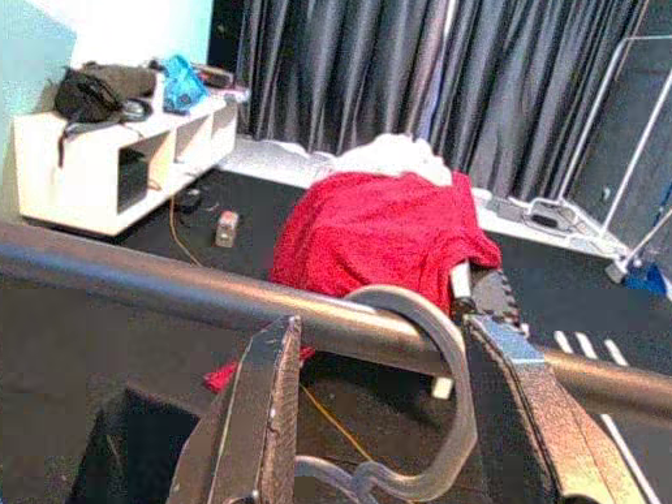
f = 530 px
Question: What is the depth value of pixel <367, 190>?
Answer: about 151.9 cm

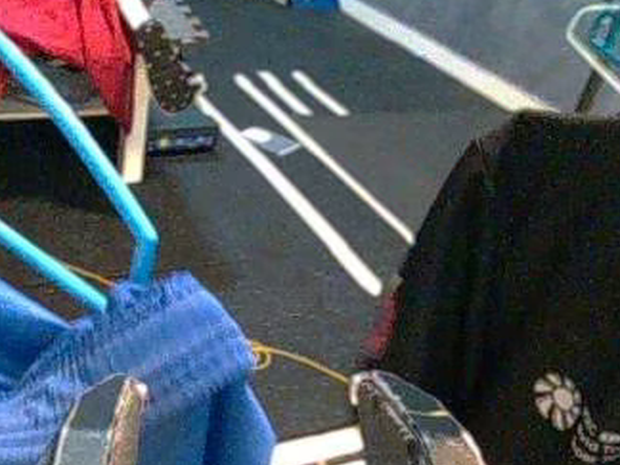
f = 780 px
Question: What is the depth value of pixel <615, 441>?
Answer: about 46.4 cm

